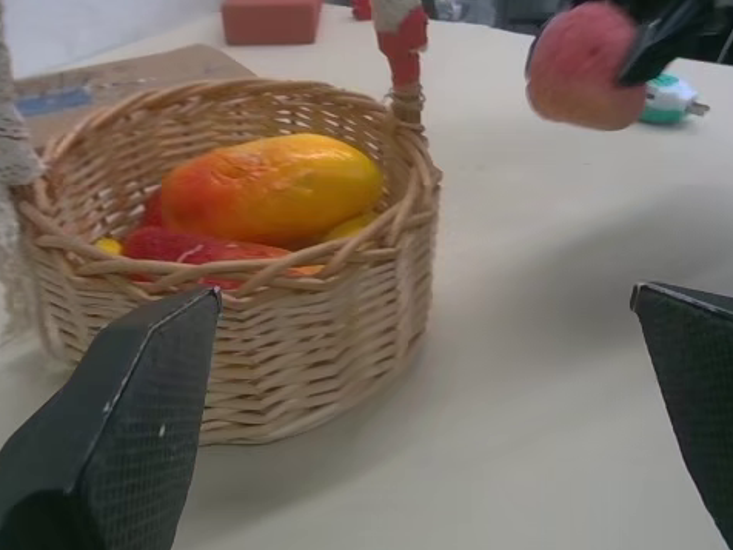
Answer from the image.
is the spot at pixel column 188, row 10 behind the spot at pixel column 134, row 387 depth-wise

Yep

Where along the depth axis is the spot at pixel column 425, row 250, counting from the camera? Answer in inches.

10.6

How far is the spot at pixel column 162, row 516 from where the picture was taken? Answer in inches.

2.8

